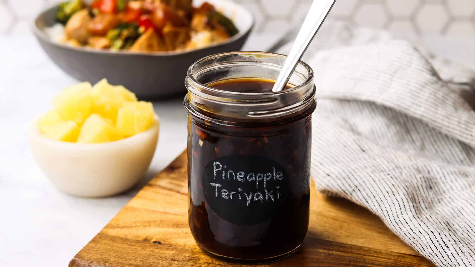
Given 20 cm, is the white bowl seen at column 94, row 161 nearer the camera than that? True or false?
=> False.
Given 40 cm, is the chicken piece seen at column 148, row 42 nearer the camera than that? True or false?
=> False.
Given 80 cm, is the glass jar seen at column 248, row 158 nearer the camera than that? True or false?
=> True.
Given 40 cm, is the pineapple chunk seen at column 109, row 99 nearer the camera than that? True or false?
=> False.
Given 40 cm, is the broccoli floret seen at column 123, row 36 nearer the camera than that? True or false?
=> False.
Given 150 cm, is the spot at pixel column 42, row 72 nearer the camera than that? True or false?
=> True.
